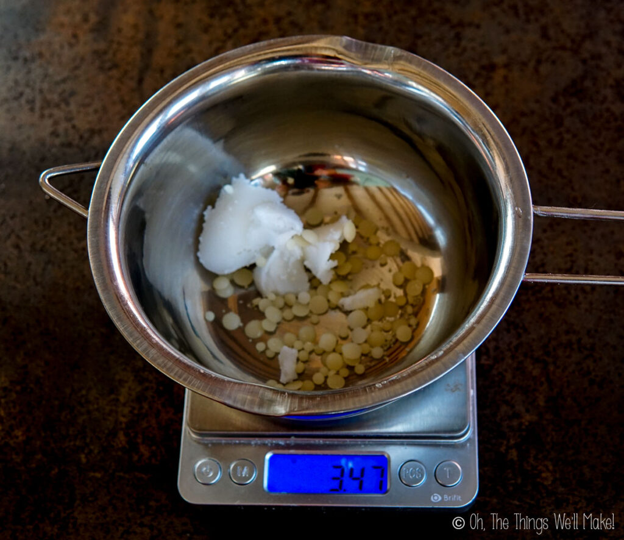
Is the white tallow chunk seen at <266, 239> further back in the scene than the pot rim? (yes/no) yes
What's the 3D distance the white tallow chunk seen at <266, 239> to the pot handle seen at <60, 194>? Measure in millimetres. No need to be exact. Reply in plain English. They're about 78 millimetres apart.
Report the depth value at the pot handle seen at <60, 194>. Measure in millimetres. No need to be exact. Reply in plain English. The depth is 304 millimetres.
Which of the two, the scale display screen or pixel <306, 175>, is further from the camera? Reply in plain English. Pixel <306, 175>.
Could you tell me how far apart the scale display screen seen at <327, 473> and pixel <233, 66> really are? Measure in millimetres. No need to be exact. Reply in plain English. Somewhere around 143 millimetres.
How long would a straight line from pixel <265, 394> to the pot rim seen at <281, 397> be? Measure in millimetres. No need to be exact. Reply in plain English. I get 5 millimetres.
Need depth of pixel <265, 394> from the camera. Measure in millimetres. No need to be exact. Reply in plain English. Somewhere near 271 millimetres.
